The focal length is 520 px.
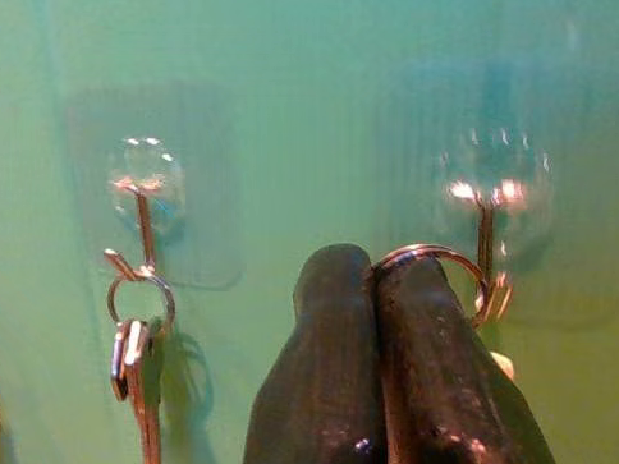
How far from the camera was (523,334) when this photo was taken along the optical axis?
119 mm

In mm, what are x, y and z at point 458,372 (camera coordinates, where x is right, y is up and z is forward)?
(19, -18, 63)

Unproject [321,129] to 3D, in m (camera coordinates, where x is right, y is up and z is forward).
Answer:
(0.003, 0.025, 0.126)

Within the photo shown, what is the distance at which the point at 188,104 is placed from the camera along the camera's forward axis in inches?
5.45

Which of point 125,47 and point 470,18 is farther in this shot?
point 125,47

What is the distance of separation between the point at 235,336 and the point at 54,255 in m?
0.07

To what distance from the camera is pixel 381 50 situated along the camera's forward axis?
4.54 inches

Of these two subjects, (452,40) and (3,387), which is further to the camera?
(3,387)

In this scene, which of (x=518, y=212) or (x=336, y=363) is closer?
(x=336, y=363)

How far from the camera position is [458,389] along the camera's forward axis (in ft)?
0.20

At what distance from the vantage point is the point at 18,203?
17.4 centimetres

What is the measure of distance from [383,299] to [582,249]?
5.0 cm

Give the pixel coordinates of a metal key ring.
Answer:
(435, 253)

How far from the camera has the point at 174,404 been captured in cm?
17.4

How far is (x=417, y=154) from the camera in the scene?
11.8cm

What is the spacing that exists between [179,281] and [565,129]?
0.11m

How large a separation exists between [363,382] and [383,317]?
2.3 centimetres

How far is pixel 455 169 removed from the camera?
0.380ft
